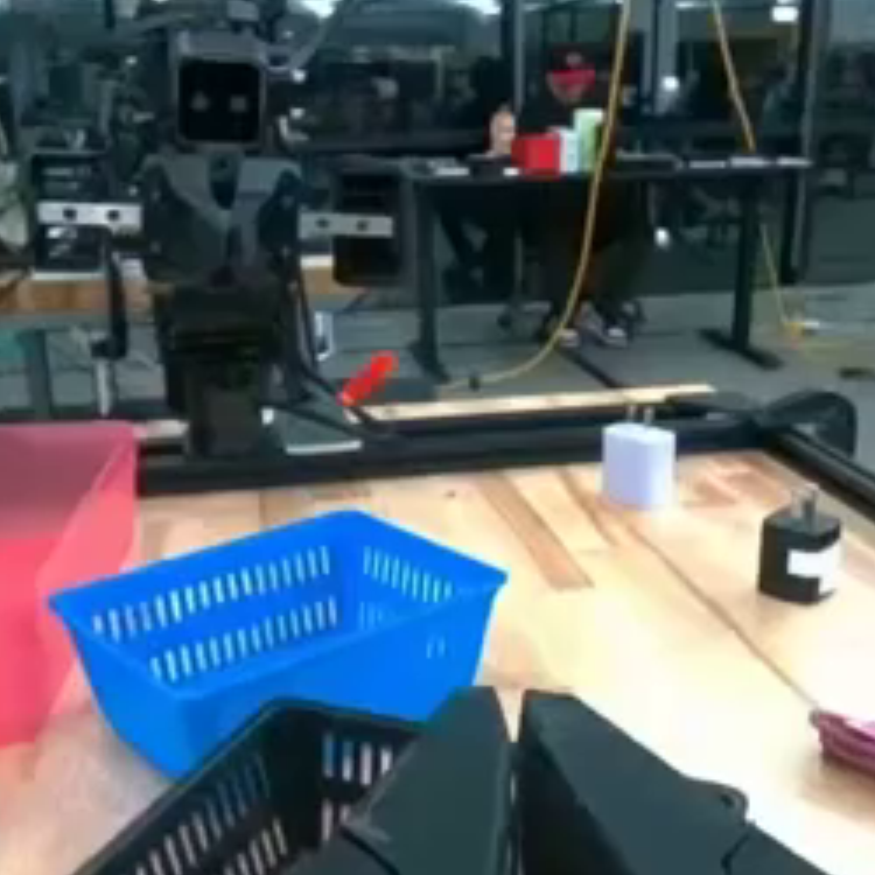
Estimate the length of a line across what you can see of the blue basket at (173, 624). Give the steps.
Physical size ≈ 15.8 cm
Edges: (93, 687), (497, 586)
Apparent size = √((497 − 93)² + (687 − 586)²) = 416 px
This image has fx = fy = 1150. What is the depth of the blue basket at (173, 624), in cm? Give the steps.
Distance = focal length × physical size / apparent size = 1150 × 15.8 / 416 = 43.7 cm
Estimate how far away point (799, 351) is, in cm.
470.8
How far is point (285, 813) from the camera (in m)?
0.362
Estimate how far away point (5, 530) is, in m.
0.670
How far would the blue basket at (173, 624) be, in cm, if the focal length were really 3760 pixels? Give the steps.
Distance = focal length × physical size / apparent size = 3760 × 15.8 / 416 = 142.8 cm
